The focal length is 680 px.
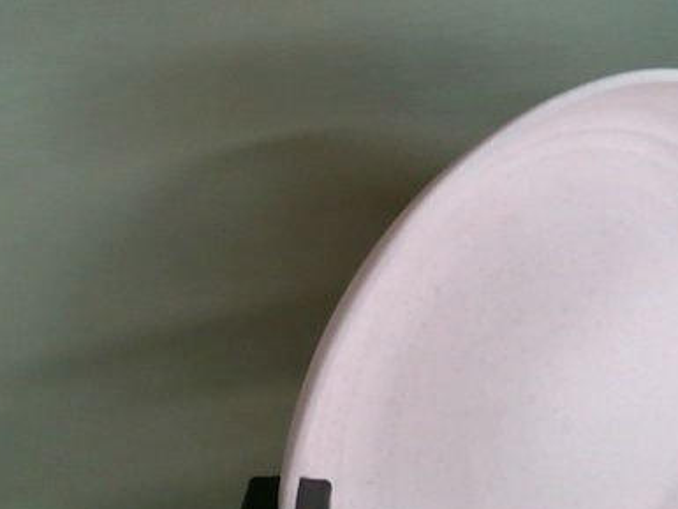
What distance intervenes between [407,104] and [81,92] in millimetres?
110

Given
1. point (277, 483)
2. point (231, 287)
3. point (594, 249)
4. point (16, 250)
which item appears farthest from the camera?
point (231, 287)

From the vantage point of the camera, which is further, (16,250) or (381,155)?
(381,155)

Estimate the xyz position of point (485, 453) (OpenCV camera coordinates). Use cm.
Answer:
(4.0, 5.4, 18.4)

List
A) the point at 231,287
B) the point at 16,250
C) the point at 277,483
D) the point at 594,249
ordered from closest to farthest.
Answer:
1. the point at 277,483
2. the point at 594,249
3. the point at 16,250
4. the point at 231,287

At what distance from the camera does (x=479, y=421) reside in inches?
7.10

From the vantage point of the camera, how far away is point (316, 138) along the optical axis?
239 mm

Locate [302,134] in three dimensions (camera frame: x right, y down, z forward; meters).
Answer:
(-0.013, -0.041, 0.238)

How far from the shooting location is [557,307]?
0.589 ft

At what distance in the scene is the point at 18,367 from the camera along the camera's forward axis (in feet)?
0.744

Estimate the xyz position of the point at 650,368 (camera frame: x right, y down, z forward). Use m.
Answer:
(0.089, 0.033, 0.194)

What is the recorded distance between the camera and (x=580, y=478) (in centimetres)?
19.6

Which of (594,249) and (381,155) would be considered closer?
(594,249)

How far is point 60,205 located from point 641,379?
7.32 inches

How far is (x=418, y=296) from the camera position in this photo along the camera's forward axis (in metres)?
0.163

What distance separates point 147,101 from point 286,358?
0.338 feet

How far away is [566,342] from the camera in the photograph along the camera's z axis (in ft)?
0.602

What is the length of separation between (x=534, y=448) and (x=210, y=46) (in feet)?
0.520

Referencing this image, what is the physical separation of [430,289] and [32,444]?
158 millimetres

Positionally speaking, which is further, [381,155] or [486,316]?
[381,155]

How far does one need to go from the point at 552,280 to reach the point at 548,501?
67mm

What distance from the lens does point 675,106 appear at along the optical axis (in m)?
0.164

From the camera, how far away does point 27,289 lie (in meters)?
0.222
